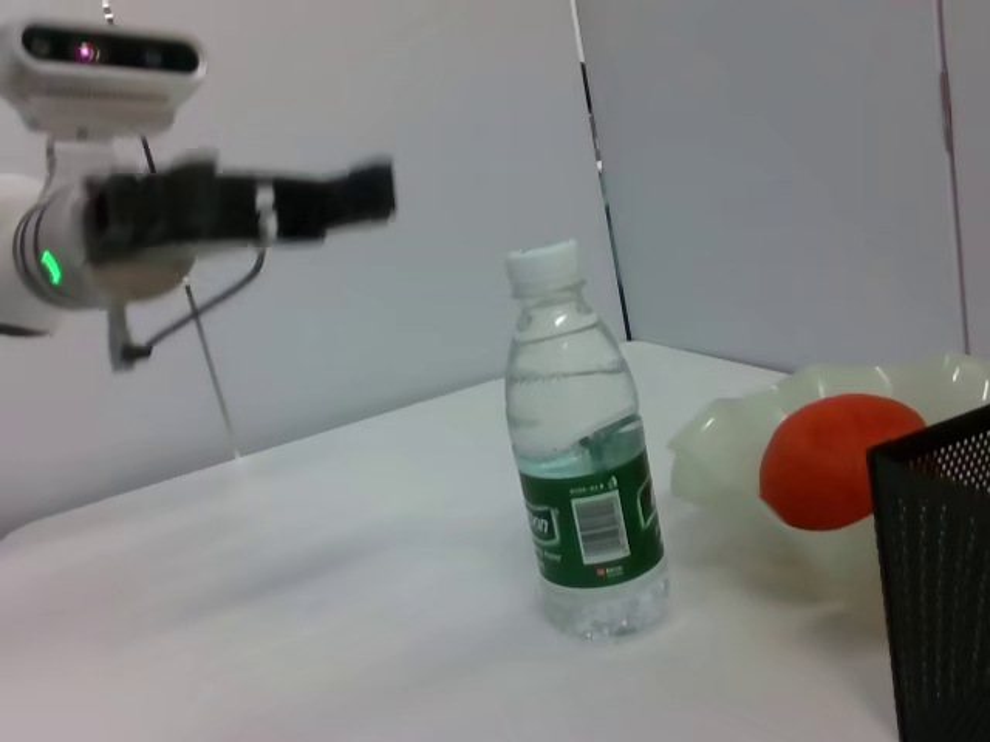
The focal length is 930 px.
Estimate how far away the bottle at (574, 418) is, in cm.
41.4
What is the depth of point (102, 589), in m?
0.607
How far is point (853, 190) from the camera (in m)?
0.641
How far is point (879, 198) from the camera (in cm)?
62.2
